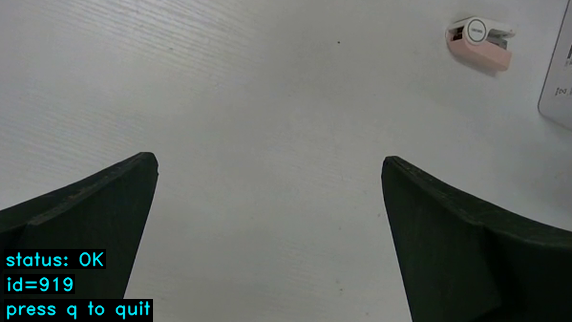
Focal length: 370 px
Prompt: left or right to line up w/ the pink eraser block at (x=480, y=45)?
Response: Right.

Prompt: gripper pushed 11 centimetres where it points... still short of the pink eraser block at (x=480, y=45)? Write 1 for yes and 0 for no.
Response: 1

